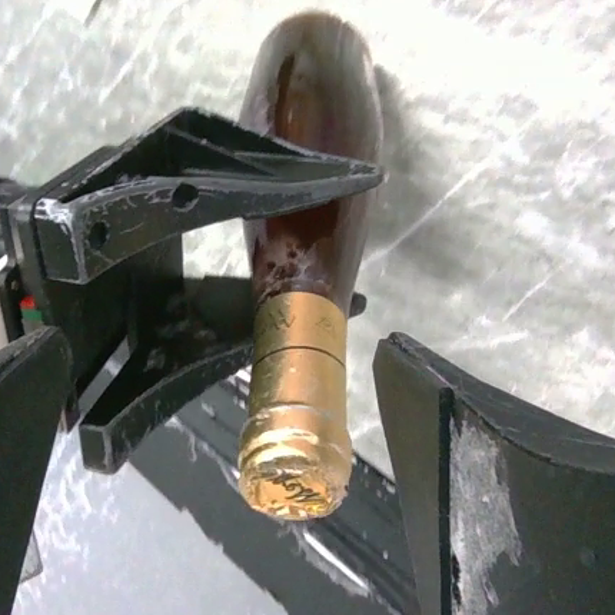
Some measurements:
If a person carried the wine bottle to the gold foil cap seen at (293, 461), would they be moving it farther from the camera or closer to the camera? closer
From this view, does the gold foil cap seen at (293, 461) appear narrower than 4.3 cm? Yes or no? yes
Down or up in the picture: which way must the gold foil cap seen at (293, 461) go to end up at the wine bottle? up
